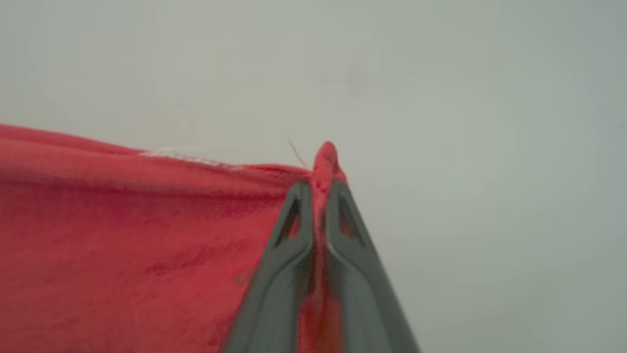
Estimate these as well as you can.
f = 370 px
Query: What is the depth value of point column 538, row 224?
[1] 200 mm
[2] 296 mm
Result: [2] 296 mm
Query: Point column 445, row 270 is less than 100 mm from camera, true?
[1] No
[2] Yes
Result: [1] No
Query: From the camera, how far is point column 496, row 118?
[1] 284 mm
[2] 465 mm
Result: [1] 284 mm
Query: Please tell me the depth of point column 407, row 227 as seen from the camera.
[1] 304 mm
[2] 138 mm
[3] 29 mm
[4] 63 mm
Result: [1] 304 mm
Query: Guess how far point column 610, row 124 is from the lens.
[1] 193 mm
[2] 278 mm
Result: [2] 278 mm
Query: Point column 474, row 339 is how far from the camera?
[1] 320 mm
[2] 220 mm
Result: [1] 320 mm
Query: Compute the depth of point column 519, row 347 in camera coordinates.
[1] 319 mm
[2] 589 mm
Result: [1] 319 mm
